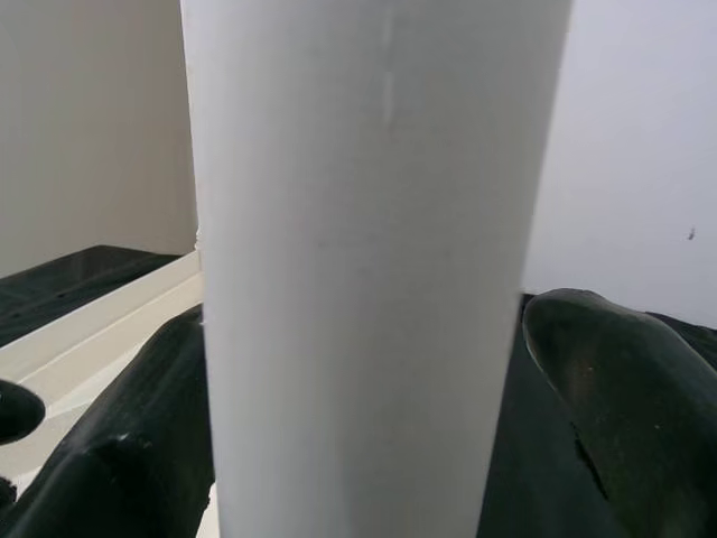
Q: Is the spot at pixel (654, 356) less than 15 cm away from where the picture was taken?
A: Yes.
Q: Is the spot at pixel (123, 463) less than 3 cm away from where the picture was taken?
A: No.
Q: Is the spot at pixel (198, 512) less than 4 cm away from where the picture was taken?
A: No.
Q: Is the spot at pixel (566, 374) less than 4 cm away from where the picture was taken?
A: No.
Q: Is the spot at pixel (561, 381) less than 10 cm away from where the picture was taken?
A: Yes.
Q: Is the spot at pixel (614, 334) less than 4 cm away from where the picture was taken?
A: No.
